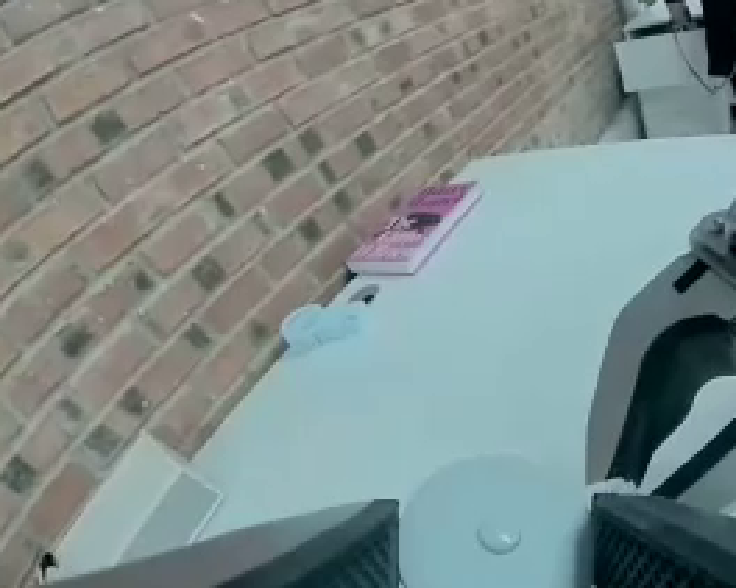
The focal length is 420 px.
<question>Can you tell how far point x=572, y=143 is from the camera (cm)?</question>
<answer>Point x=572, y=143 sits about 139 centimetres away.</answer>
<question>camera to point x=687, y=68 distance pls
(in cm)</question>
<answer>Depth: 126 centimetres.</answer>
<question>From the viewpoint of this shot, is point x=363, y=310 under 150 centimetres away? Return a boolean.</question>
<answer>True</answer>
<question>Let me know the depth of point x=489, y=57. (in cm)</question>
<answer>102 centimetres from the camera.</answer>
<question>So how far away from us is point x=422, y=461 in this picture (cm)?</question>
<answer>Looks like 39 centimetres.</answer>
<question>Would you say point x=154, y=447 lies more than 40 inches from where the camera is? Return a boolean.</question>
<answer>False</answer>
